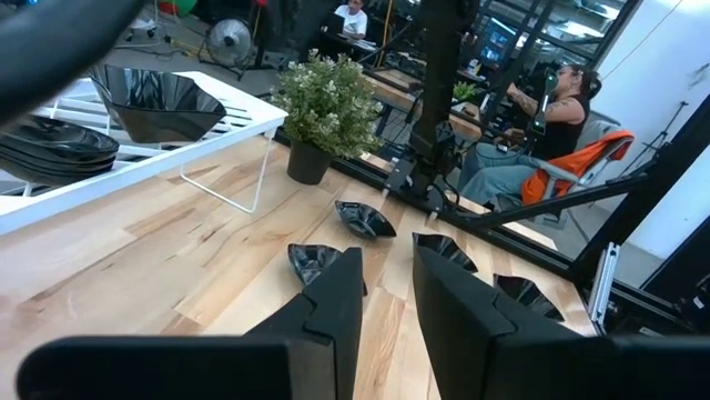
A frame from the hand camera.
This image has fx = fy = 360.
<question>Between the surface at (676, 69) and the surface at (521, 176), what's closest to the camera?</question>
<answer>the surface at (521, 176)</answer>
<question>depth check: the surface at (97, 235) beyond the surface at (317, 129)?</question>
<answer>no</answer>
<question>i need the depth for the surface at (605, 287)</question>
<answer>roughly 0.63 m</answer>
<question>is the surface at (371, 18) closer than 5 m to the camera</question>
<answer>yes</answer>
<question>The surface at (317, 129) from the surface at (371, 18), distance?</question>
<answer>roughly 3.57 m</answer>
<question>How far is the surface at (676, 69) located from the surface at (97, 235)?</question>
<answer>roughly 4.22 m</answer>
